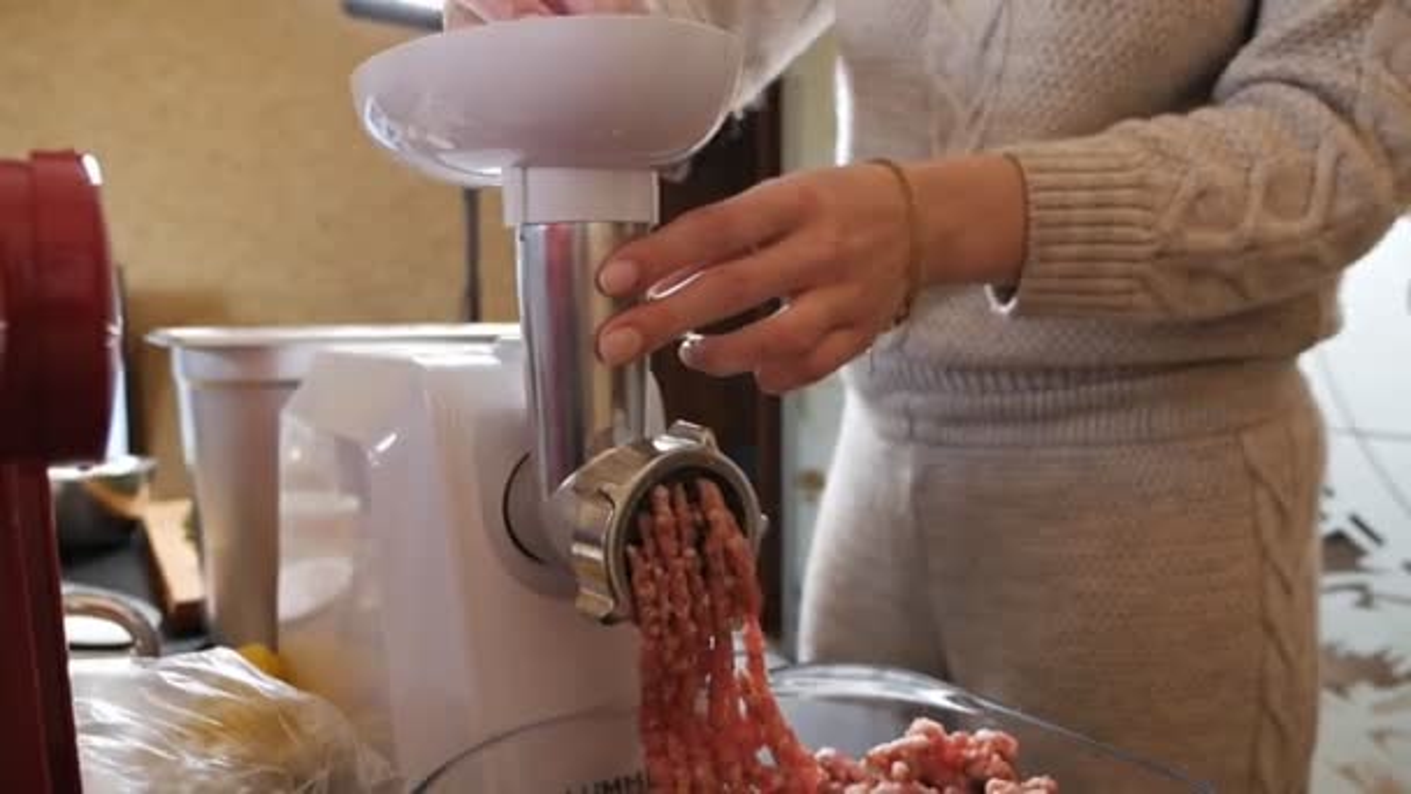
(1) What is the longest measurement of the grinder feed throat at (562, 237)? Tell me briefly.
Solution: Taking its longest dimension, the grinder feed throat at (562, 237) measures about 25.9 cm.
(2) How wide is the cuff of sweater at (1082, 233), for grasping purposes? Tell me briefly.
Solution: The cuff of sweater at (1082, 233) is roughly 9.0 cm across.
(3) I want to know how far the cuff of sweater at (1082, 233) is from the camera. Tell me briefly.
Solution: Measured from the camera, the cuff of sweater at (1082, 233) is 85.6 cm away.
